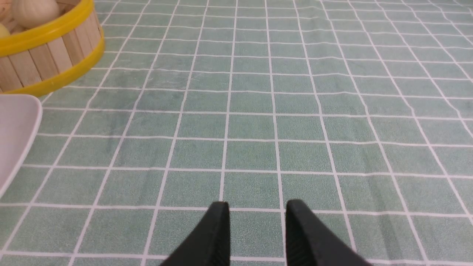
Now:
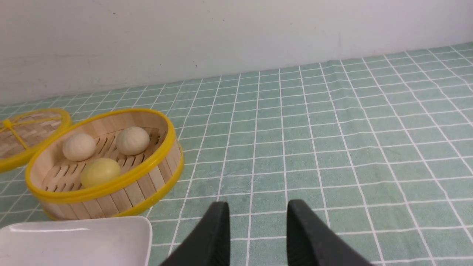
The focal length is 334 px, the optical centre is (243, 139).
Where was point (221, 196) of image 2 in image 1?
[147, 90]
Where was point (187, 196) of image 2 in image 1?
[102, 86]
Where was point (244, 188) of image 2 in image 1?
[178, 84]
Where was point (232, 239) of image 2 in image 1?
[154, 137]
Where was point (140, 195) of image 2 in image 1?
[35, 73]
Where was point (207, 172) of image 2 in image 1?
[133, 63]
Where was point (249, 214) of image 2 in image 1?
[179, 112]
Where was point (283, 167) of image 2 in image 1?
[230, 68]
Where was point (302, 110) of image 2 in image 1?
[260, 13]
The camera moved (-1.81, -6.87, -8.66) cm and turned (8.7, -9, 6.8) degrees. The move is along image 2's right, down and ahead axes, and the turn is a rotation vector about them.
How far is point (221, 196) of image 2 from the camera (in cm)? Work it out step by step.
Same point in image 1: (147, 90)
Lens distortion: small
Without the rotation = (147, 90) rotated by (-8.7, 9, -6.8) degrees = (200, 150)
Shift in y = 150 - 196 = -46 px
Pixels from centre = 150 - 139 = 11 px
Depth = (focal length * move down - pixels from centre * move ahead) / shift = (334 * (-6.87) - 11 * (-8.66)) / (-46) = (-2294.58 - (-95.26)) / (-46) = -2199.32 / (-46) = 47.8 cm
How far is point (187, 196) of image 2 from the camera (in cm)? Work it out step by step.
Same point in image 1: (102, 86)
Lens distortion: small
Without the rotation = (102, 86) rotated by (-8.7, 9, -6.8) degrees = (159, 152)
Shift in y = 152 - 196 = -44 px
Pixels from centre = 152 - 139 = 13 px
Depth = (focal length * move down - pixels from centre * move ahead) / shift = (334 * (-6.87) - 13 * (-8.66)) / (-44) = (-2294.58 - (-112.58)) / (-44) = -2182 / (-44) = 49.6 cm
